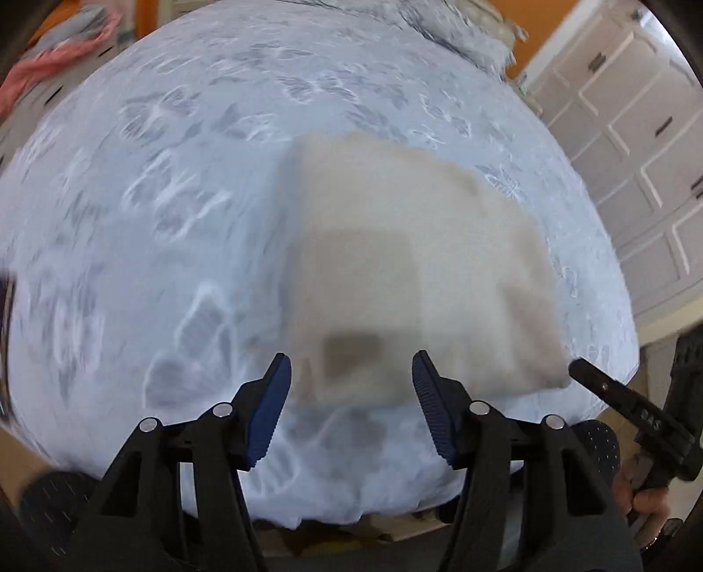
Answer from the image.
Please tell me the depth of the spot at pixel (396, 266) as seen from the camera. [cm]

Looks like 26.1 cm.

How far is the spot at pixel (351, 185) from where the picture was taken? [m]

Estimated at 0.283 m.

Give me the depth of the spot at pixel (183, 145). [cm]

I'd estimate 23.6 cm.

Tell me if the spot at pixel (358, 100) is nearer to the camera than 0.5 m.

Yes

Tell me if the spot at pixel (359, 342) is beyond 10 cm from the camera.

Yes

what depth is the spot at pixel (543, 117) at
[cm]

I'd estimate 156.6 cm.

